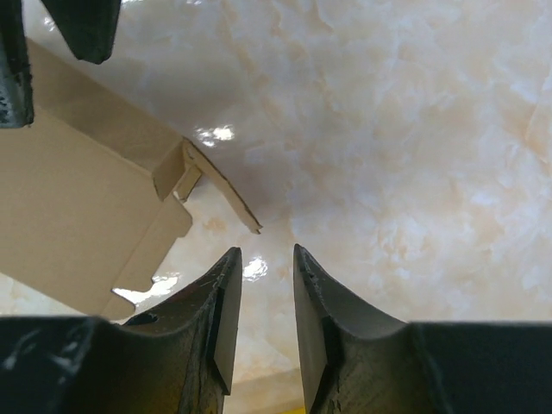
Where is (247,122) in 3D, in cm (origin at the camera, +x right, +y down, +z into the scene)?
(-1.9, -5.9, 23.0)

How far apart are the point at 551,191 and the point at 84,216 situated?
13.66 inches

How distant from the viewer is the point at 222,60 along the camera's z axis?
0.22 metres

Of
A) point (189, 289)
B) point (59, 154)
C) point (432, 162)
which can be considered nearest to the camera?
point (189, 289)

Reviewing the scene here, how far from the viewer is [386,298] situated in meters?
0.26

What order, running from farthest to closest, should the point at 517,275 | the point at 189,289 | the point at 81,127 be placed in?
the point at 517,275 > the point at 81,127 > the point at 189,289

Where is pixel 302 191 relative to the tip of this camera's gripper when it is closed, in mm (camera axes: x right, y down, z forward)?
(22, -33, 92)

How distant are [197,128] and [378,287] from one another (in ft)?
0.58

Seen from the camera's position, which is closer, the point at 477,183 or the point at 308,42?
the point at 308,42

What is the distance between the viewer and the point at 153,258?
0.777 ft

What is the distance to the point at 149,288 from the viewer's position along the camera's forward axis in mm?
240

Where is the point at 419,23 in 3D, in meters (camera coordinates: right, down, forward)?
(0.100, -0.129, 0.232)

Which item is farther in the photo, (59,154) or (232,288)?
(59,154)

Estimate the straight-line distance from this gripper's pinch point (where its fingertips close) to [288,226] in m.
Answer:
0.10

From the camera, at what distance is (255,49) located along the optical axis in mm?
224

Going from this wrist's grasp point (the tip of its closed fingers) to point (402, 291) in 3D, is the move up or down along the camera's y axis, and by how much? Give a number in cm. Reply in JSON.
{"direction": "down", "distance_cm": 4.3}

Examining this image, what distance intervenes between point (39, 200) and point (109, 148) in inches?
5.03

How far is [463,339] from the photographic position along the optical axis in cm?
3.3

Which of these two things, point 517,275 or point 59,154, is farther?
point 517,275

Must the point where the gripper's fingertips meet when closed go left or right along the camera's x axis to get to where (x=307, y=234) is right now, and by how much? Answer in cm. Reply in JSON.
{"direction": "right", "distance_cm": 2.7}

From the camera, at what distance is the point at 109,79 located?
0.22 m

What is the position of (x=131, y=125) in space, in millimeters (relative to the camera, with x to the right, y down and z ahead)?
(-60, -35, 141)

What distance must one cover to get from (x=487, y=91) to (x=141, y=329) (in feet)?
0.91

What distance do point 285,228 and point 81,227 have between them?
140 millimetres

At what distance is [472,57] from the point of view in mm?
239

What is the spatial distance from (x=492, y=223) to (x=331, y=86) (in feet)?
0.54

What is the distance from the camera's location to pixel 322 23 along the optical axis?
226 mm
